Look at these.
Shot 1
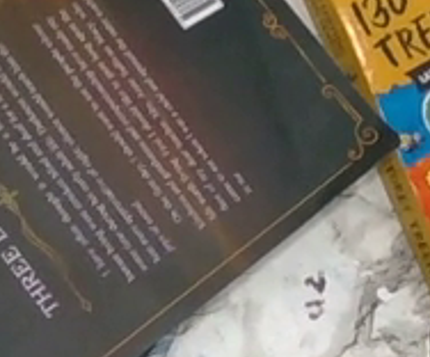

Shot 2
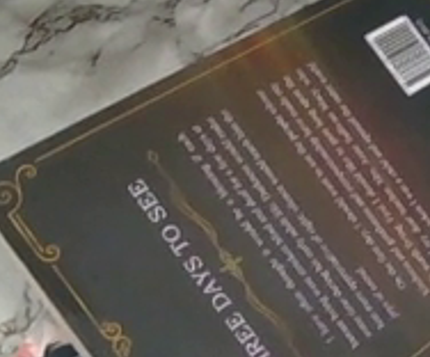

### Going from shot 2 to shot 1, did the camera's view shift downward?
yes

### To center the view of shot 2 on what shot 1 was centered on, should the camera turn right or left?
right

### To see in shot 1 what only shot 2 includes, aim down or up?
up

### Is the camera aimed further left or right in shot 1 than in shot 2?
right

